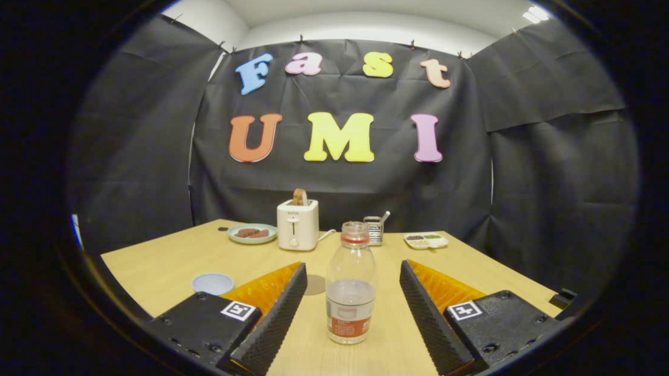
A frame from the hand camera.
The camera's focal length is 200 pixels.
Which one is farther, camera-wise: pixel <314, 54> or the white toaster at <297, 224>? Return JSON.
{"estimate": "pixel <314, 54>"}
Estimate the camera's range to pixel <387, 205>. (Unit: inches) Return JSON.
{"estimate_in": 35.6}
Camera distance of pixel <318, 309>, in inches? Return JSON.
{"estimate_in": 10.8}
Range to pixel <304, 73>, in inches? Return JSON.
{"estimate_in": 40.2}
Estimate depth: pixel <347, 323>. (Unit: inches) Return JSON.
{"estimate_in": 7.0}
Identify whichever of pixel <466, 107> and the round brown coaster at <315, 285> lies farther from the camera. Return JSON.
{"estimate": "pixel <466, 107>"}
